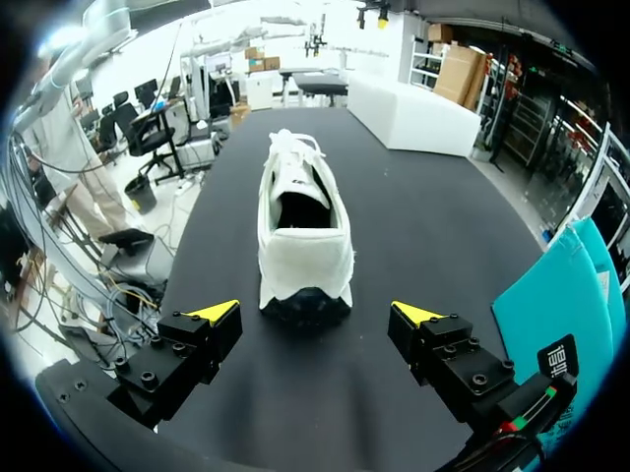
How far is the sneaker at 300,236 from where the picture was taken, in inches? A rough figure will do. 5 inches, roughly.
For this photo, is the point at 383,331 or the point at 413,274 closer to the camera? Should be the point at 383,331.
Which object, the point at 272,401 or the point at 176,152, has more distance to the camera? The farther one is the point at 176,152.
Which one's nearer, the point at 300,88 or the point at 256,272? Looks like the point at 256,272.
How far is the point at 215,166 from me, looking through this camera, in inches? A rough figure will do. 15 inches.
